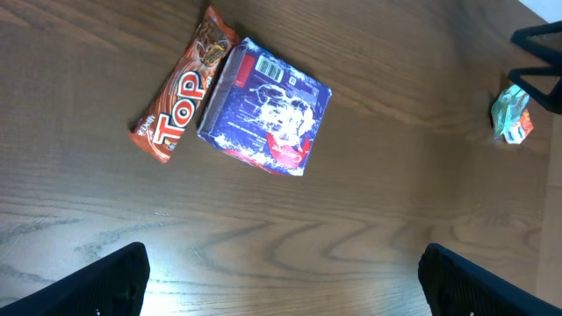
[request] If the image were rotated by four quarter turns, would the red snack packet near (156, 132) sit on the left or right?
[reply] left
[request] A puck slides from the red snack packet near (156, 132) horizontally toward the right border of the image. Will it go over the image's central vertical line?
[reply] yes
